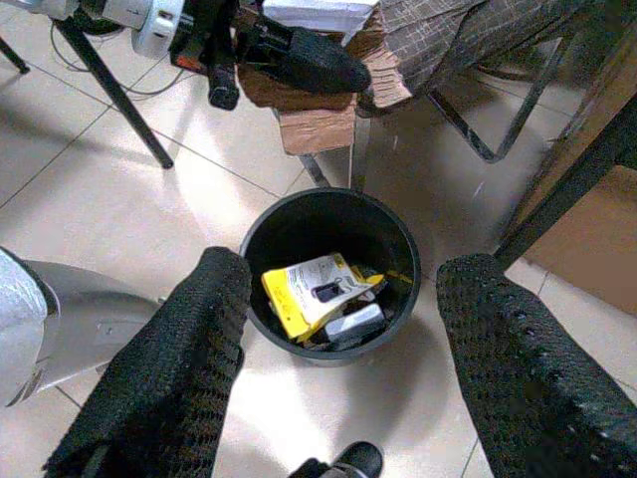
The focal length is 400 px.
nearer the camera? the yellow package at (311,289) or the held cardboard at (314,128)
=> the held cardboard
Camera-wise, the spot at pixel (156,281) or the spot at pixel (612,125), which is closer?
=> the spot at pixel (612,125)
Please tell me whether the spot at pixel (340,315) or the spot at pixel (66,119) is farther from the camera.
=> the spot at pixel (66,119)
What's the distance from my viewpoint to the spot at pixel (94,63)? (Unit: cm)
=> around 66.7 cm
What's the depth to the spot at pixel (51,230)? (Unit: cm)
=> around 89.3 cm
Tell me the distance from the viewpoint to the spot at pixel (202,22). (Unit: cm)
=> around 23.5 cm
